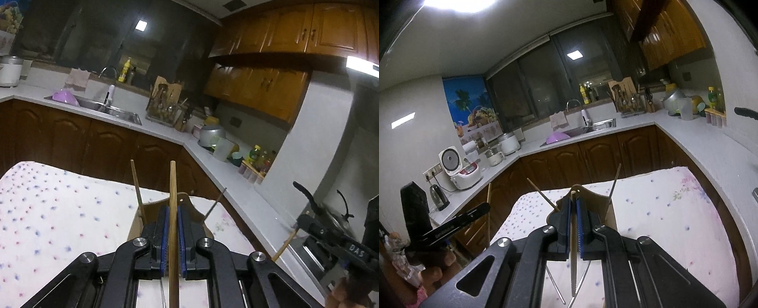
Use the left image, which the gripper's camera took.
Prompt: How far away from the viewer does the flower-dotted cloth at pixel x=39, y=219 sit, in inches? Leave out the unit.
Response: 10.0

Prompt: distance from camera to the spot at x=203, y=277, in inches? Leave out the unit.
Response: 2.5

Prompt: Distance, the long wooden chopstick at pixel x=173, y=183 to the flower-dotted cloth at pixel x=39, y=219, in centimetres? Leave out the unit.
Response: 35.3

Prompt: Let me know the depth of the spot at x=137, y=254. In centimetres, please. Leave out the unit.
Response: 6.8

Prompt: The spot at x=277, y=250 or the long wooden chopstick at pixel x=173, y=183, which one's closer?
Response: long wooden chopstick at pixel x=173, y=183

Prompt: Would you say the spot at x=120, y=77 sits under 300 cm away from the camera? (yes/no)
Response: Yes

